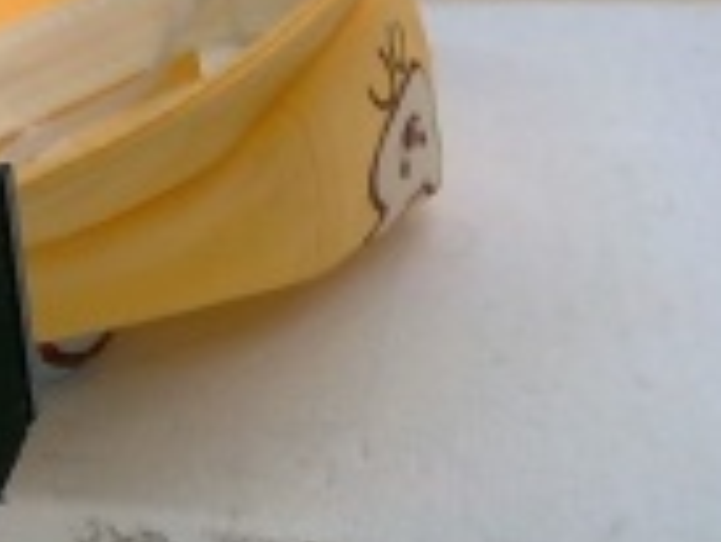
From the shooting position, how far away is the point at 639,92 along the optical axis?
369 mm

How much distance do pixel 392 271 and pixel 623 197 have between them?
7.0 centimetres

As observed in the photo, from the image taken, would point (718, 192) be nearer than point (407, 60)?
No

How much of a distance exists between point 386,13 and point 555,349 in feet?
0.27

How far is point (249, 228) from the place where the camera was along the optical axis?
233 mm

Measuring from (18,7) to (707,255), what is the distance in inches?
8.45

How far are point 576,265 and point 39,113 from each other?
16.7cm

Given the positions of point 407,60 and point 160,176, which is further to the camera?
point 407,60

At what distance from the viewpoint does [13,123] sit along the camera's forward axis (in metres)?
0.34

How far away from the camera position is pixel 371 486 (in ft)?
0.74

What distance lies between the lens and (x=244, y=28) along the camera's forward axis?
1.150 feet

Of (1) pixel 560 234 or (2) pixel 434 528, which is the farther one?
(1) pixel 560 234

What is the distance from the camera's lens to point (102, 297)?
234 millimetres

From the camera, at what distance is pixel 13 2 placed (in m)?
0.35

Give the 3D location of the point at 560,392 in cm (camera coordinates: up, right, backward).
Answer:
(-2.5, 4.3, -24.6)

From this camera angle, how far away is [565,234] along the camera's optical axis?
298mm

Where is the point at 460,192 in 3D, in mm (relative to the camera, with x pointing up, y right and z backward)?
(23, 28, -322)

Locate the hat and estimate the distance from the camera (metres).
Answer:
[55, 86], 0.344 metres
